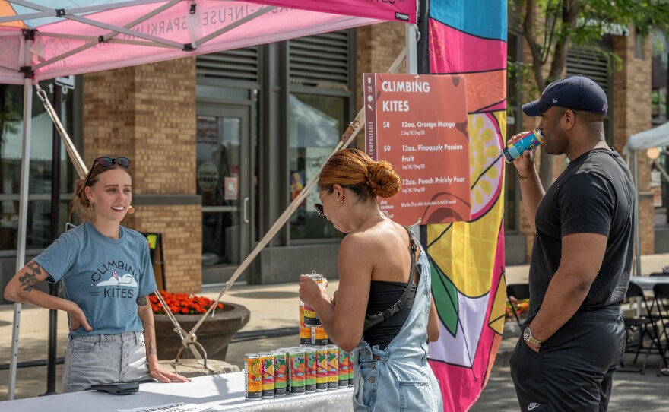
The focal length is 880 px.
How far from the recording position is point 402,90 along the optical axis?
15.7ft

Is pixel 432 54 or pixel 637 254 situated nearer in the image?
pixel 432 54

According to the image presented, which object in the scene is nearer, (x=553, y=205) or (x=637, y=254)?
(x=553, y=205)

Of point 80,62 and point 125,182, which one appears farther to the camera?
point 80,62

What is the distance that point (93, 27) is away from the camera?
20.6ft

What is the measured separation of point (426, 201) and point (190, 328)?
9.59 ft

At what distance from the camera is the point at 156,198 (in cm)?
1253

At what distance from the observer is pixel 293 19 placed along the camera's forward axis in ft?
18.3

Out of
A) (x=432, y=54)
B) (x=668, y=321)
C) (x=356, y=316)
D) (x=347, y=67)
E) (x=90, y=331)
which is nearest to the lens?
(x=356, y=316)

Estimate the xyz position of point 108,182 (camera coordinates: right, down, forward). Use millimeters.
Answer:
(-1047, -111, 4086)

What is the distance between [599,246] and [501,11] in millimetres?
2734

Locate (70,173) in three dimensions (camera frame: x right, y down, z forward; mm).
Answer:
(-3703, -453, 12367)

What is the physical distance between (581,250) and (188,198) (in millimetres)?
10261

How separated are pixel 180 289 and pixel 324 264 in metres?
3.09

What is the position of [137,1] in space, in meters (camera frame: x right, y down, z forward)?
(-1.17, -1.22, 5.26)

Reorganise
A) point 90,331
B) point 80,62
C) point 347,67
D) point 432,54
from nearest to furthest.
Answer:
1. point 90,331
2. point 432,54
3. point 80,62
4. point 347,67

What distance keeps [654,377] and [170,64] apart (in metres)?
7.82

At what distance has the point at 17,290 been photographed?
3869mm

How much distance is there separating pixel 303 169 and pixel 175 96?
301 cm

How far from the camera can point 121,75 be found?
12.5m

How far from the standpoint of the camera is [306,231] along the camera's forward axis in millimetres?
15211

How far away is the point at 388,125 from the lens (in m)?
4.72

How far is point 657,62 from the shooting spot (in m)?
22.6
